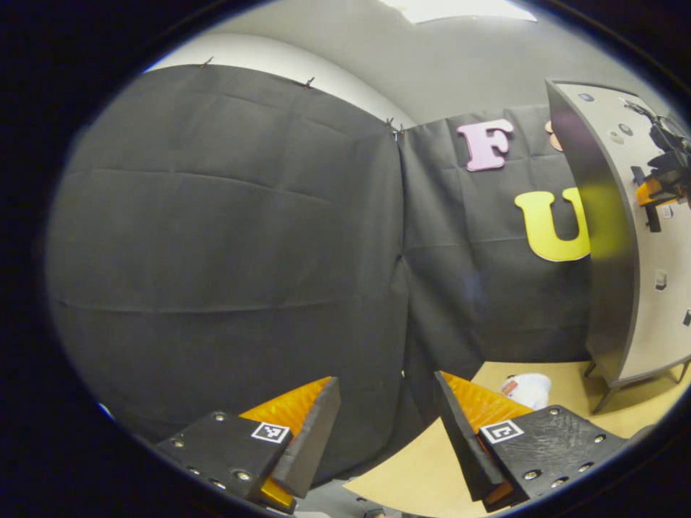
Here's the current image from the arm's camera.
> Is pixel [419, 177] farther from the camera than pixel [242, 355], or is it the other way around?
Options: pixel [242, 355] | pixel [419, 177]
pixel [419, 177]
> Guess how far pixel [259, 391] is from the lens.
Options: 100.9 centimetres | 53.4 centimetres
53.4 centimetres
> Is pixel [499, 328] set back farther from the camera than pixel [222, 355]?
Options: No | Yes
Yes
> So how far is pixel [386, 293] from pixel [259, 391]?
Options: 65.1 centimetres | 132.3 centimetres | 92.8 centimetres
65.1 centimetres
> From the camera, how far is pixel [576, 288]?
Options: 448.8 centimetres | 106.6 centimetres | 51.9 centimetres | 218.7 centimetres
51.9 centimetres
> Please report the distance between the lens and pixel [386, 293].
Options: 56.9 centimetres | 93.6 centimetres
93.6 centimetres
> In the actual world, pixel [576, 288] is how far from pixel [419, 177]?
Options: 66.2 centimetres | 93.8 centimetres
93.8 centimetres
